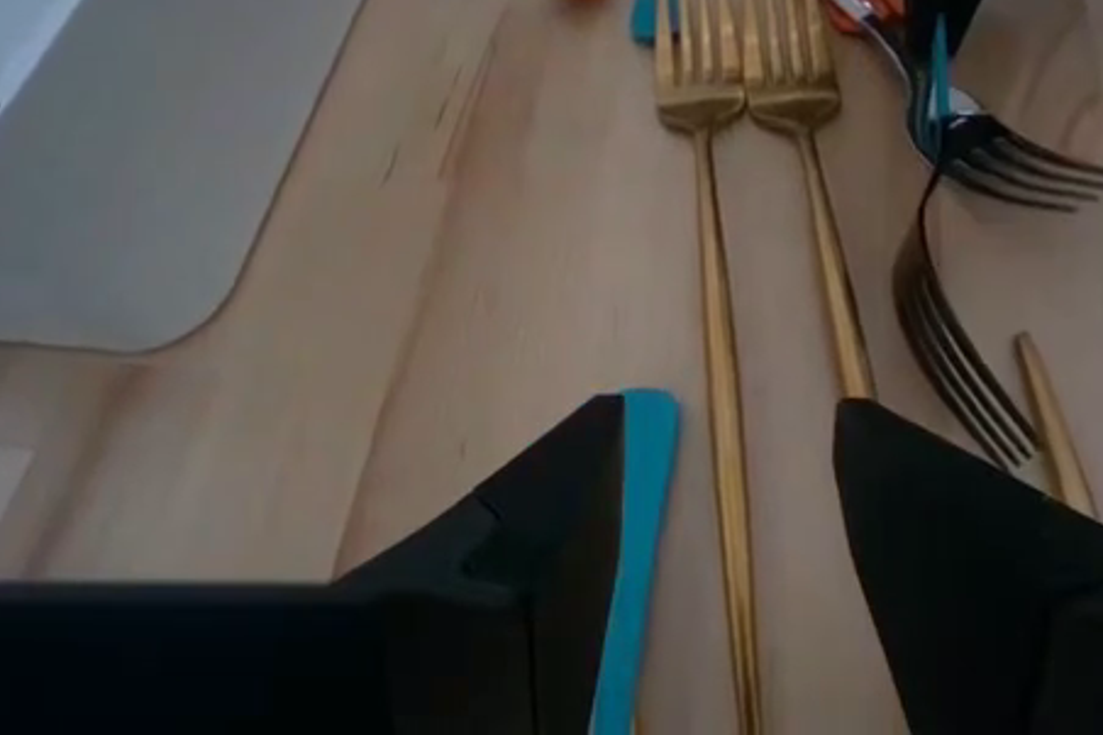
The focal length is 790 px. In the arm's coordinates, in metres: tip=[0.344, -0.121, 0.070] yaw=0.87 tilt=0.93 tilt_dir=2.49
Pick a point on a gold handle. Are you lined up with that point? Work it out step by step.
Gold handle: pixel (716, 267)
Where the gripper would land if lowered straight down: (743, 574)
Offset right in the image ≈ -0.003 m
Offset up in the image ≈ 0.078 m
Image right, in the arm's axes = (cos(yaw), sin(yaw)) = (cos(0.87), sin(0.87)) = (0.645, 0.764)
Image up, in the arm's axes = (-sin(yaw), cos(yaw)) = (-0.764, 0.645)
Move = offset right × image right + offset up × image up = -0.003 × (0.645, 0.764) + 0.078 × (-0.764, 0.645) = (-0.062, 0.048) m
Goal = tip + move = (0.344, -0.121) + (-0.062, 0.048) = (0.282, -0.073) m
Length of the move = √((-0.062)² + 0.048²) = 0.078 m
Lined up (within 0.02 m)? 0.078 ≥ 0.02, so no
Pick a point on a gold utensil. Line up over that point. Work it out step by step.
Gold utensil: pixel (1067, 477)
Where the gripper would land if lowered straight down: (743, 574)
Offset right in the image ≈ 0.072 m
Offset up in the image ≈ 0.018 m
Image right, in the arm's axes = (cos(yaw), sin(yaw)) = (cos(0.87), sin(0.87)) = (0.645, 0.764)
Image up, in the arm's axes = (-sin(yaw), cos(yaw)) = (-0.764, 0.645)
Move = offset right × image right + offset up × image up = 0.072 × (0.645, 0.764) + 0.018 × (-0.764, 0.645) = (0.033, 0.067) m
Goal = tip + move = (0.344, -0.121) + (0.033, 0.067) = (0.377, -0.054) m
Length of the move = √(0.033² + 0.067²) = 0.075 m
Lined up before moving (within 0.02 m)? 0.075 ≥ 0.02, so no
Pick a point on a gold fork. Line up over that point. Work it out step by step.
Gold fork: pixel (699, 89)
Where the gripper would land if lowered straight down: (743, 574)
Offset right in the image ≈ -0.006 m
Offset up in the image ≈ 0.139 m
Image right, in the arm's axes = (cos(yaw), sin(yaw)) = (cos(0.87), sin(0.87)) = (0.645, 0.764)
Image up, in the arm's axes = (-sin(yaw), cos(yaw)) = (-0.764, 0.645)
Move = offset right × image right + offset up × image up = -0.006 × (0.645, 0.764) + 0.139 × (-0.764, 0.645) = (-0.110, 0.085) m
Goal = tip + move = (0.344, -0.121) + (-0.110, 0.085) = (0.234, -0.036) m
Length of the move = √((-0.110)² + 0.085²) = 0.139 m
Lined up before moving (within 0.02 m)? 0.139 ≥ 0.02, so no
